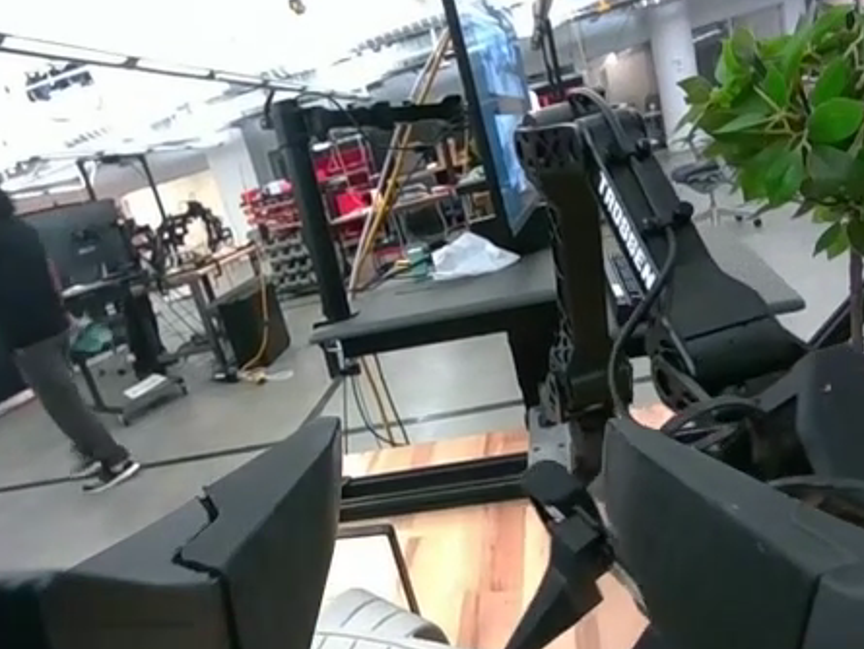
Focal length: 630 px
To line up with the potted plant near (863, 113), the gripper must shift right.
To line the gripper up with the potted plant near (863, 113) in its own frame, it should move 0.28 meters right and 0.05 meters up.
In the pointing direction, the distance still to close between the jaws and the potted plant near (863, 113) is 0.33 meters.
